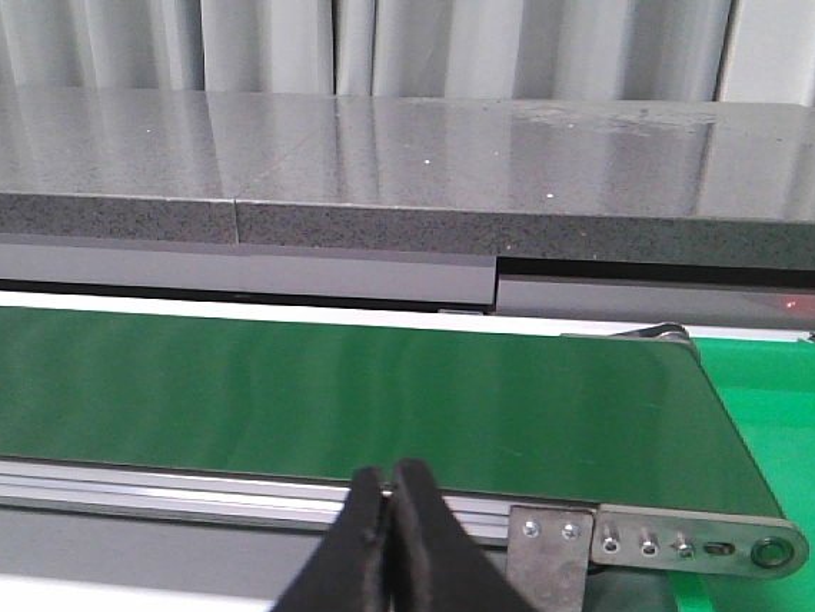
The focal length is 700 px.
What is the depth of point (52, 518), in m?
0.387
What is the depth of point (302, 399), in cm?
36.4
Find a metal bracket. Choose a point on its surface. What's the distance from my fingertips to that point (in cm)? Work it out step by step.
Where the fingertips would meet: at (400, 519), depth ≈ 11.7 cm
Metal bracket: at (548, 536), depth ≈ 29.6 cm
Forward = object depth − fingertip depth = 29.6 − 11.7 = 17.9 cm
Right of the fingertips ≈ 6.6 cm
Down from the fingertips ≈ 5.6 cm
Total distance = √(forward² + right² + down²) = √(17.9² + 6.6² + 5.6²) = 19.9 cm
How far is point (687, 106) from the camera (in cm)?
102.6
